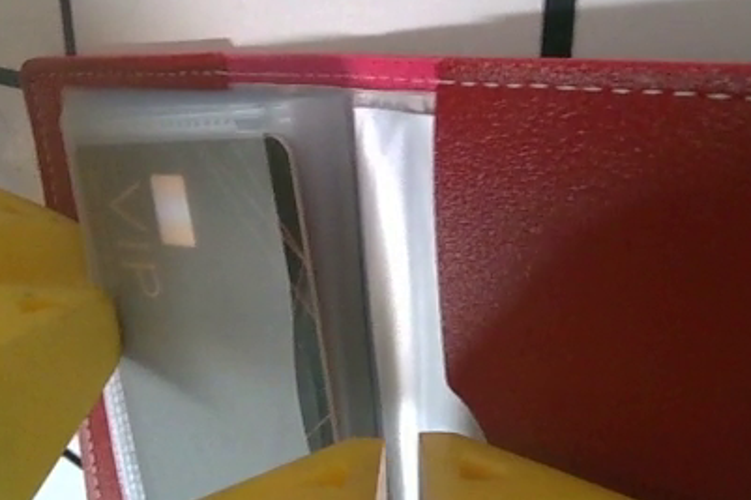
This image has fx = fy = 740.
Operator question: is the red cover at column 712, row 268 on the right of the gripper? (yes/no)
Yes
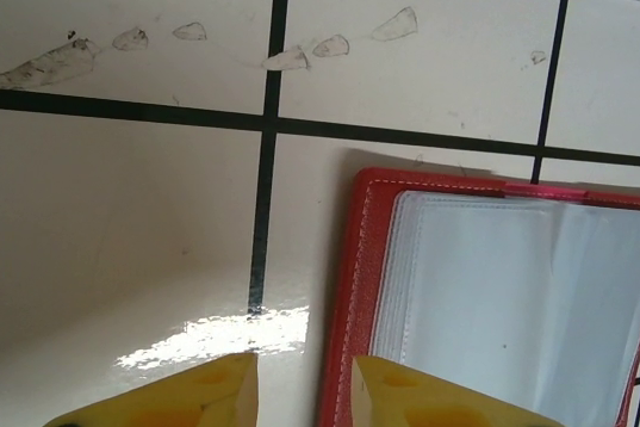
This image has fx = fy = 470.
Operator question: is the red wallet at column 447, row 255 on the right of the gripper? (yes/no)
Yes
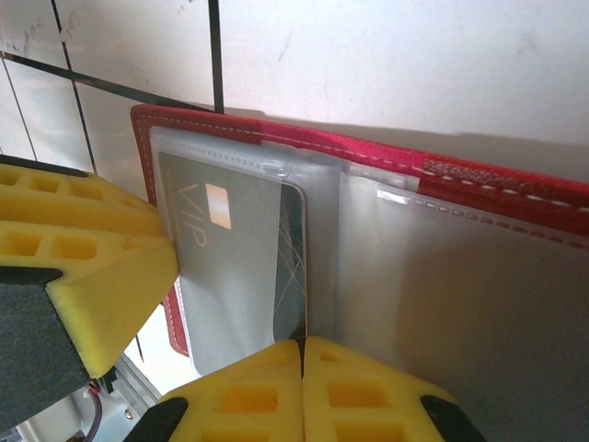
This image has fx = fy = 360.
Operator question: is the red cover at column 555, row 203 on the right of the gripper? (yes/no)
Yes
